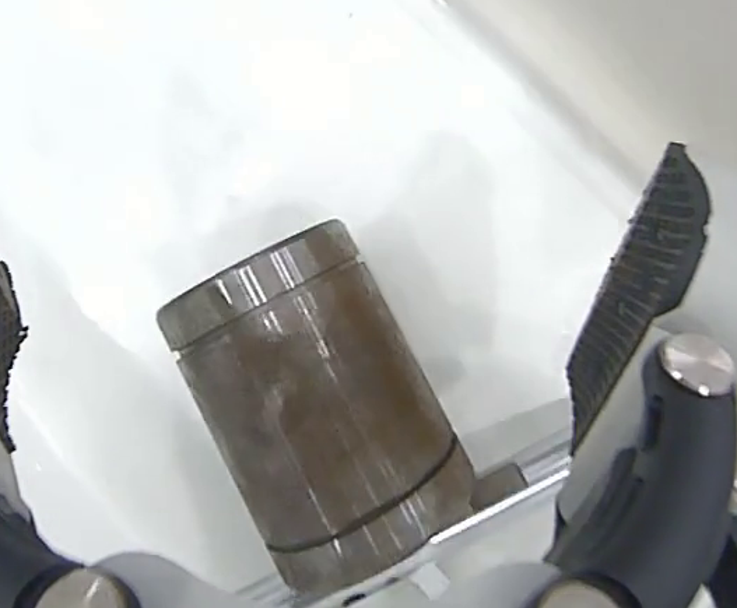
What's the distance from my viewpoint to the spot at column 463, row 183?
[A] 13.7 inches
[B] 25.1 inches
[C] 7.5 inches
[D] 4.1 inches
[C] 7.5 inches

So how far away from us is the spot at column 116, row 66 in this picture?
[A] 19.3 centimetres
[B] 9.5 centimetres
[A] 19.3 centimetres

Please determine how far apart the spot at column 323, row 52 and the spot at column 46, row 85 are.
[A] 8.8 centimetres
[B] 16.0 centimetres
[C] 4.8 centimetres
[A] 8.8 centimetres

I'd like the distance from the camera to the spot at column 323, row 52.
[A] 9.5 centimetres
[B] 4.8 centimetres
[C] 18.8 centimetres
[C] 18.8 centimetres

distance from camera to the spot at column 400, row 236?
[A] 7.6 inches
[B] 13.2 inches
[A] 7.6 inches

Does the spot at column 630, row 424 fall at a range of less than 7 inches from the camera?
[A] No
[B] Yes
[B] Yes

